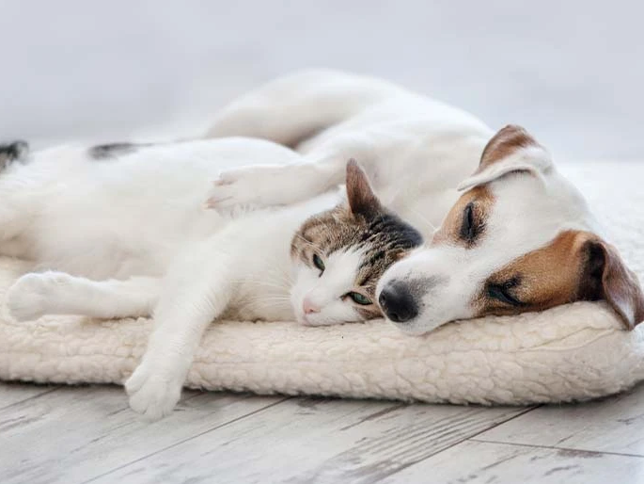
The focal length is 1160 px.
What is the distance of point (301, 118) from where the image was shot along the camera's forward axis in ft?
10.2

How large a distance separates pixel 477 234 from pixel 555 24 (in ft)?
7.84

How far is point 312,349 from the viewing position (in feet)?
7.01

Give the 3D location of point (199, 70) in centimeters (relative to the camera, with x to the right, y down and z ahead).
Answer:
(-46, -65, 440)

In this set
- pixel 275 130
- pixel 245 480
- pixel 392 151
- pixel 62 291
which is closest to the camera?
pixel 245 480

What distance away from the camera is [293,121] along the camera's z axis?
3.10m

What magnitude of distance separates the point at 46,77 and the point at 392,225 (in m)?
2.35

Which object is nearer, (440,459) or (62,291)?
(440,459)

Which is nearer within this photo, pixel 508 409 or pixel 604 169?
pixel 508 409

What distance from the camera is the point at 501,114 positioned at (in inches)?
165

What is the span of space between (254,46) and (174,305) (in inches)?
92.3

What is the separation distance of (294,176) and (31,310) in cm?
63

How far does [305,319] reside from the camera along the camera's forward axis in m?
2.24

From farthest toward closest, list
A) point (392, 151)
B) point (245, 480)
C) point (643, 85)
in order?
point (643, 85) → point (392, 151) → point (245, 480)

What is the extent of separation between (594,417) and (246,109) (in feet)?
4.87

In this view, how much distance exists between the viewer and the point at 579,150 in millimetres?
4041

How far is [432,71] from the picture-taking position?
4.31m

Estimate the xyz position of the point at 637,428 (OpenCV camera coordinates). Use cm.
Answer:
(54, 32, 198)

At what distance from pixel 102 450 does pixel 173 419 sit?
164 mm

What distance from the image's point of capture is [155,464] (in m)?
1.86

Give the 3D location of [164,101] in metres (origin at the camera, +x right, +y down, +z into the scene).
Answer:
(-0.60, -0.54, 4.41)

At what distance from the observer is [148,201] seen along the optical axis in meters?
2.60

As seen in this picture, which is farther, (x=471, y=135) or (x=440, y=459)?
(x=471, y=135)
